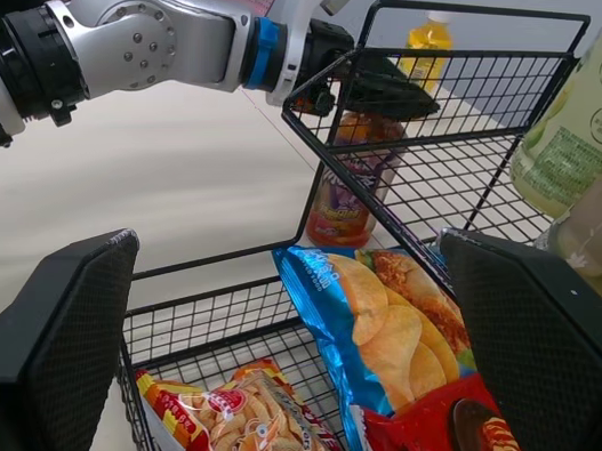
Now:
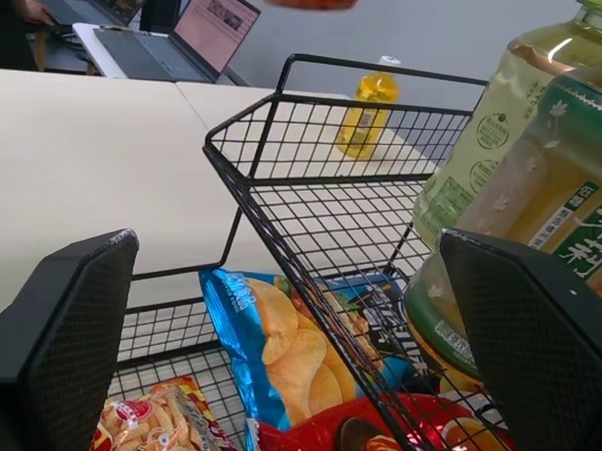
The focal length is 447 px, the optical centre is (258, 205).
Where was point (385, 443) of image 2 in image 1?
[501, 426]
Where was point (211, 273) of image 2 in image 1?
[287, 251]
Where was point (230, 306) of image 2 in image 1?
[311, 285]
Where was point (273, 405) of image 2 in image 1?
[371, 389]
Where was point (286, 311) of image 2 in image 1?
[373, 286]
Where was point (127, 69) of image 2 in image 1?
hidden
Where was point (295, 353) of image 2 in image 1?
[389, 332]
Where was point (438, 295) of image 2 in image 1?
[581, 265]
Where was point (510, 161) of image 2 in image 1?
out of view
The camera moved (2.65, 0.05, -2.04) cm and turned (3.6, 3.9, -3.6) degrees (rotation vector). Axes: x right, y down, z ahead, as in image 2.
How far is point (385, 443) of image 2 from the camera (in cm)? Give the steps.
Same point in image 1: (501, 426)
Lens distortion: small
Corrected for the turn = (501, 426) rotated by (-3.6, -3.9, 3.6) degrees = (455, 468)
Disparity in x = 455 - 385 = 70 px
Pixels from centre = 455 - 258 = 197 px
Depth = (focal length * move right - pixels from centre * move ahead) / disparity = (447 * 2.65 - 197 * (-2.04)) / 70 = (1184.55 - (-401.88)) / 70 = 1586.43 / 70 = 22.7 cm
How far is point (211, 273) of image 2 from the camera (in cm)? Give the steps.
Same point in image 1: (287, 251)
Lens distortion: small
Corrected for the turn = (287, 251) rotated by (-3.6, -3.9, 3.6) degrees = (253, 280)
Disparity in x = 253 - 211 = 42 px
Pixels from centre = 253 - 258 = -5 px
Depth = (focal length * move right - pixels from centre * move ahead) / disparity = (447 * 2.65 - (-5) * (-2.04)) / 42 = (1184.55 - 10.2) / 42 = 1174.35 / 42 = 28.0 cm
